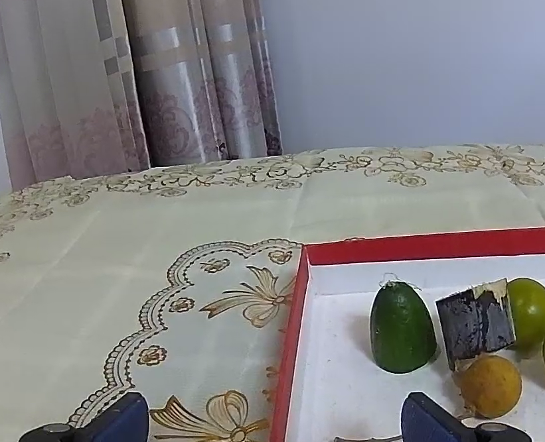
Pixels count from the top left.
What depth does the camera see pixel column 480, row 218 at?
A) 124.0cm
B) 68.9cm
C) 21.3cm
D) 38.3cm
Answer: D
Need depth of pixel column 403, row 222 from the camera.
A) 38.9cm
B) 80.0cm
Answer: A
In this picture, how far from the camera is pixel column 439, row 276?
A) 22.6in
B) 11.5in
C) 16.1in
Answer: B
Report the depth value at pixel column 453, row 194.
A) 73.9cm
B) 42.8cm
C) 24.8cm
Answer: B
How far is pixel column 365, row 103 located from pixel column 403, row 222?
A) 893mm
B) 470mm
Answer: A
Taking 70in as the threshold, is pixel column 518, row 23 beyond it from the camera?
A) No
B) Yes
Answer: A
